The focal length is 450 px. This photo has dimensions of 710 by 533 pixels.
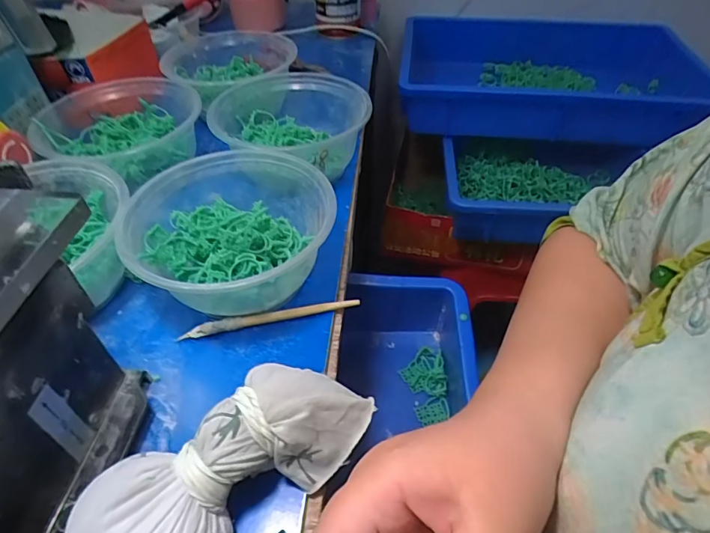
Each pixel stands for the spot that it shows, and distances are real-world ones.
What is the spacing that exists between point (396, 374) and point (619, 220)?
234mm

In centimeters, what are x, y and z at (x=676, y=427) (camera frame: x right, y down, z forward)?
(11.6, 5.8, 16.3)

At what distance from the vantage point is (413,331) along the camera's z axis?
0.462m

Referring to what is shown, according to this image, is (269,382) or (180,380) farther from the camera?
(180,380)

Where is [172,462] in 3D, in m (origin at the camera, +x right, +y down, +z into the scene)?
(-0.082, 0.088, 0.204)

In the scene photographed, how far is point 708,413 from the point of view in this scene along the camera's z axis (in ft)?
0.518

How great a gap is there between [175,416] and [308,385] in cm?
8.6

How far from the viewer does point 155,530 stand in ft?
0.599

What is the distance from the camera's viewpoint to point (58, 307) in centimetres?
19.9

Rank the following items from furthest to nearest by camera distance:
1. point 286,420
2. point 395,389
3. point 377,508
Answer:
point 395,389
point 286,420
point 377,508

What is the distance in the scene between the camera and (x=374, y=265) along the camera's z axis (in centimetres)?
75.7

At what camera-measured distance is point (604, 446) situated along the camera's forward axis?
0.589 feet

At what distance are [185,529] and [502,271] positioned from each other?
605 millimetres

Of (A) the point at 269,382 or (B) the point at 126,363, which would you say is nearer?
(A) the point at 269,382

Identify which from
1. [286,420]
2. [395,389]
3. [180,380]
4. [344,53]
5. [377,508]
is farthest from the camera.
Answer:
[344,53]

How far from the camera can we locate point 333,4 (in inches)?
23.92

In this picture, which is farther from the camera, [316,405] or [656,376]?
[316,405]

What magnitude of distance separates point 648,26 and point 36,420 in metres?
0.961

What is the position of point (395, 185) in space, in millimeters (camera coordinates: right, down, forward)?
(70, -141, 787)

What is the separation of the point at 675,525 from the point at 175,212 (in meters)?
0.316

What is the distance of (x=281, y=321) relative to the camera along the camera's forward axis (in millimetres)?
304

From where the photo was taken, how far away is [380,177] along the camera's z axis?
801 millimetres

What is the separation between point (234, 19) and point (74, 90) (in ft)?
1.022
